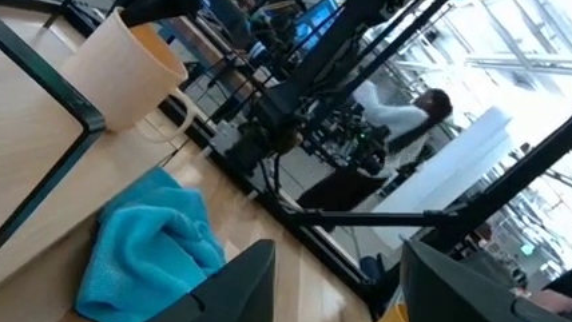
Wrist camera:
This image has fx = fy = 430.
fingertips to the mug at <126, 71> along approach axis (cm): 31.0
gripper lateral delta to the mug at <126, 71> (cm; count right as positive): -17.6
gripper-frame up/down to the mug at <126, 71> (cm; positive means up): +2.0
